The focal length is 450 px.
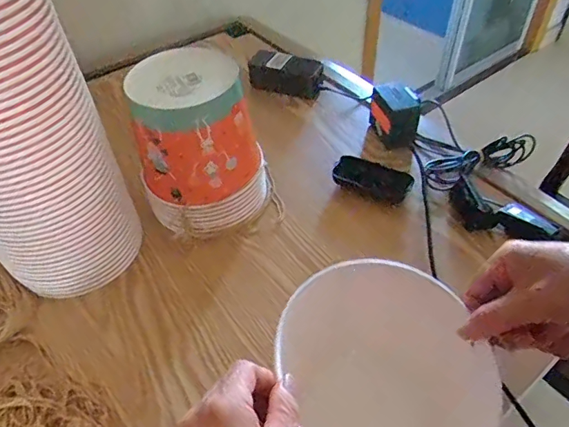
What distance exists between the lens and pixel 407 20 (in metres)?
2.630

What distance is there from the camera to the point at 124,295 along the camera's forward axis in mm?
538

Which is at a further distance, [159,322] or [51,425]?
[159,322]

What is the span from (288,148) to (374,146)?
0.136m

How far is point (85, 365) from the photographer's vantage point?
47.7 cm

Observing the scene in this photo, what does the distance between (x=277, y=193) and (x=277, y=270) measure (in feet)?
0.438

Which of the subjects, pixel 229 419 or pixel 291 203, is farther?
pixel 291 203

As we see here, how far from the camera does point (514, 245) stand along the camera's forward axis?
330mm

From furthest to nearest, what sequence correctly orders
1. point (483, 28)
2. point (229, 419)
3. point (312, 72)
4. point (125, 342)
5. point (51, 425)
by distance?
point (483, 28) > point (312, 72) > point (125, 342) > point (51, 425) > point (229, 419)

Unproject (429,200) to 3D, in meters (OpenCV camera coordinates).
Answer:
(0.196, -0.018, 0.606)

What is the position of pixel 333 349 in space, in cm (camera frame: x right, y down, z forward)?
(5.1, 14.1, 46.6)

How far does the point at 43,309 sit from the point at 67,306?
0.085ft

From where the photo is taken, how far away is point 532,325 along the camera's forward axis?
310mm

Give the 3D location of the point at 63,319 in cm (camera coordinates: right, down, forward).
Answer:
(-25.5, 12.2, 51.8)

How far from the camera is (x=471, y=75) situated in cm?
245.4

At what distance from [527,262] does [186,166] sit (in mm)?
358

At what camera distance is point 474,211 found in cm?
57.8

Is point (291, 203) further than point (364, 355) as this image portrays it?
Yes

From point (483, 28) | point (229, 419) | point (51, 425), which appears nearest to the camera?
point (229, 419)

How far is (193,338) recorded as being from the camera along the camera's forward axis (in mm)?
496

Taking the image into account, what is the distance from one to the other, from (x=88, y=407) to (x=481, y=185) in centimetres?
55.3

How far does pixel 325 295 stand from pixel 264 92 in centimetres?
47.6

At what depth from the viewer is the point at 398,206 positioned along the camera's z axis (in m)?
0.605
